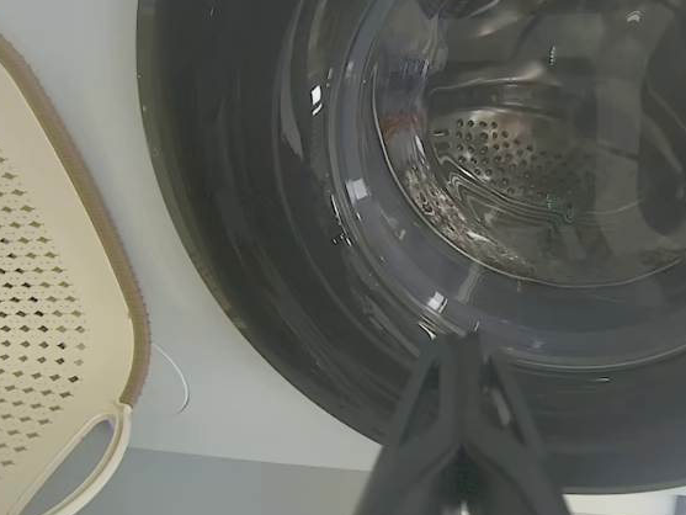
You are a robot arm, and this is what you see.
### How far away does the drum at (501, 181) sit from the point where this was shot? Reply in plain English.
From the viewpoint of this photo, the drum at (501, 181) is 36.9 centimeters away.

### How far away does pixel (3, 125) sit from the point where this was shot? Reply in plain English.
From the viewpoint of this photo, pixel (3, 125) is 41.9 centimeters away.

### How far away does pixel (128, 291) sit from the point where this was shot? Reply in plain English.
From the viewpoint of this photo, pixel (128, 291) is 48.2 centimeters away.

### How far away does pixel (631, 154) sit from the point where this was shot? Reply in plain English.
From the viewpoint of this photo, pixel (631, 154) is 32.9 centimeters away.

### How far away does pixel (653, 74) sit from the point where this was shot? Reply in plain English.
From the viewpoint of this photo, pixel (653, 74) is 30.7 centimeters away.

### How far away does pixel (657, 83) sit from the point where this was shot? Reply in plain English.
From the viewpoint of this photo, pixel (657, 83) is 30.8 centimeters away.

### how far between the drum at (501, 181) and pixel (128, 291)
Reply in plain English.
The estimated distance from pixel (128, 291) to the drum at (501, 181) is 28.4 centimeters.

